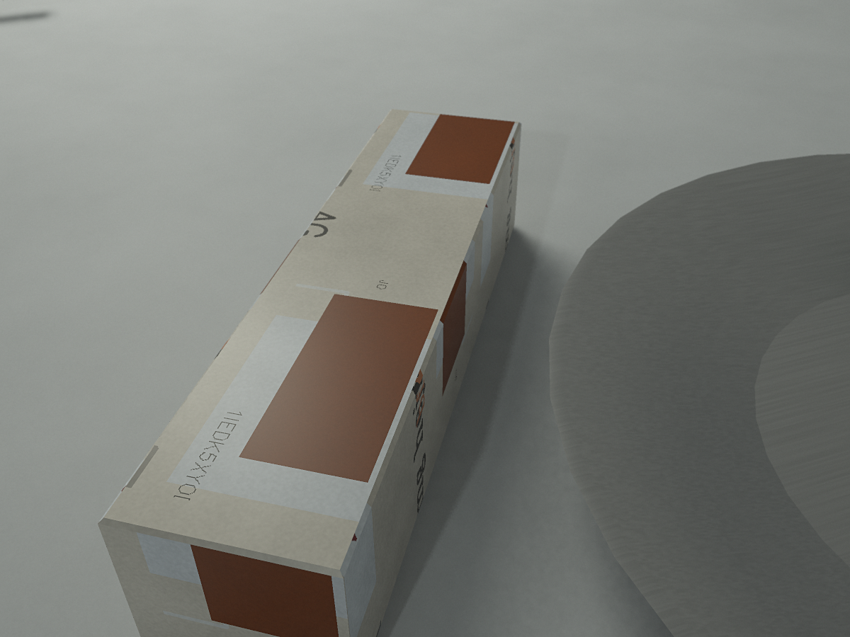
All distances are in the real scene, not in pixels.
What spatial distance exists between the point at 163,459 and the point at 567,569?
0.272 feet

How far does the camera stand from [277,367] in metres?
0.163

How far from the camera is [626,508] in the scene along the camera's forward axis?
15.7 centimetres

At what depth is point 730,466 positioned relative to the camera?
0.181 m

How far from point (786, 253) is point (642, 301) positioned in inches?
2.30

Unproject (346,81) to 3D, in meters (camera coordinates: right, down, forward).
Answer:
(-0.036, -0.107, 0.375)

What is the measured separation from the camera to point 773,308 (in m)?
0.229

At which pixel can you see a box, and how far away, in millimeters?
(326, 401), 155 millimeters

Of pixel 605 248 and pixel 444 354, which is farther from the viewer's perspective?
pixel 605 248

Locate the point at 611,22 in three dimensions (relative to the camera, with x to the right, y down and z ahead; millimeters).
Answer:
(98, -156, 439)

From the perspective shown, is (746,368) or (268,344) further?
(746,368)

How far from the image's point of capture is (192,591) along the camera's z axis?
13.9cm

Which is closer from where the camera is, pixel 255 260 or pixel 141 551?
pixel 141 551

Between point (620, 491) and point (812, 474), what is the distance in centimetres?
5.3

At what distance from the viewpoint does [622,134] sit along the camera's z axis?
33.1 centimetres

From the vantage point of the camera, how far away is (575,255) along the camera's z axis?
10.29 inches

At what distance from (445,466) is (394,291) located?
0.043 meters

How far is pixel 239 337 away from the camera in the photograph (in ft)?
0.558
